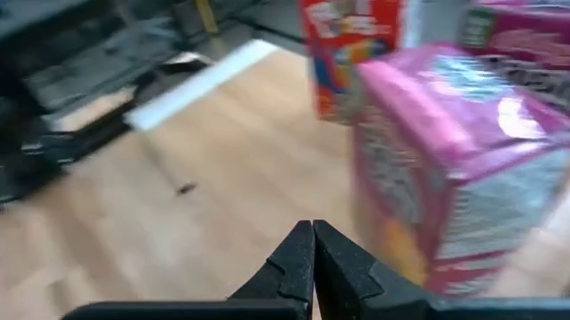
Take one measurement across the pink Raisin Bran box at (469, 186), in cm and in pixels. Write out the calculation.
True span ~ 7.4 cm
Edges: (355, 114), (533, 226)
Span in pixels = sqrt((533 - 355)**2 + (226 - 114)**2) = 210 px
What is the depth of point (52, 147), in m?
0.560
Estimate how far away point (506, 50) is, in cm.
14.7
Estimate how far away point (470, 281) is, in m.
0.139
